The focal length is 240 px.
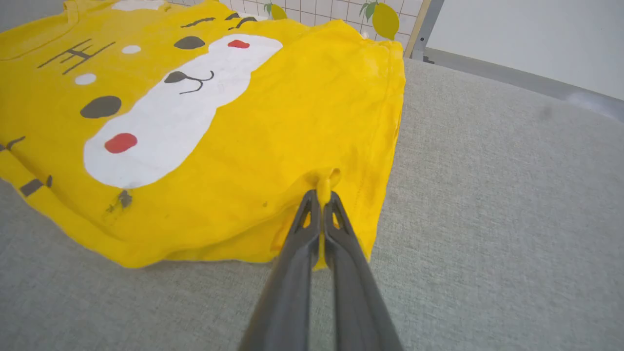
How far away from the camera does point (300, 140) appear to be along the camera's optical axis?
183 mm

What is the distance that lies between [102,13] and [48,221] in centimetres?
30.4

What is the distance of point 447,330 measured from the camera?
124 mm

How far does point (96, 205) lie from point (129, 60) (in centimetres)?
16.6

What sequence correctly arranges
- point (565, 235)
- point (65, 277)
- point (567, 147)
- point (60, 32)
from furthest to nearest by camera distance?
point (60, 32) > point (567, 147) > point (565, 235) > point (65, 277)

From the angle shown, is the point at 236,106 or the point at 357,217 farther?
the point at 236,106

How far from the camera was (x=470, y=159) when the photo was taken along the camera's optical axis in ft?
0.627

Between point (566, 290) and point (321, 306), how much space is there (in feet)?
0.494

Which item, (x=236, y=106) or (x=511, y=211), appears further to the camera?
(x=236, y=106)

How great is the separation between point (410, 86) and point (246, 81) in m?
0.165

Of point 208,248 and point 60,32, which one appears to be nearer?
point 208,248

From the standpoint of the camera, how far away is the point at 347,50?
265 mm

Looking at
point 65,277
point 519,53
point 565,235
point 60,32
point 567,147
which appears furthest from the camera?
point 519,53

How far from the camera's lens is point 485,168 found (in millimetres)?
187

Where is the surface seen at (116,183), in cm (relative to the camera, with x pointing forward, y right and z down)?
(15.6, -13.0, 0.6)

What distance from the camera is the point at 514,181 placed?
182mm

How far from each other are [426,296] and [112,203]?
7.73 inches

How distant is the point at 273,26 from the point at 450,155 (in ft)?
0.827

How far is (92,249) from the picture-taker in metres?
0.137

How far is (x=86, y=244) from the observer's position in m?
0.134

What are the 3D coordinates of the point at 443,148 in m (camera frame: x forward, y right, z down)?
(0.196, 0.107, -0.021)

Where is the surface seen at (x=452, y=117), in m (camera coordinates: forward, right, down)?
(0.222, 0.130, -0.053)

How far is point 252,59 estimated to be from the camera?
246 mm
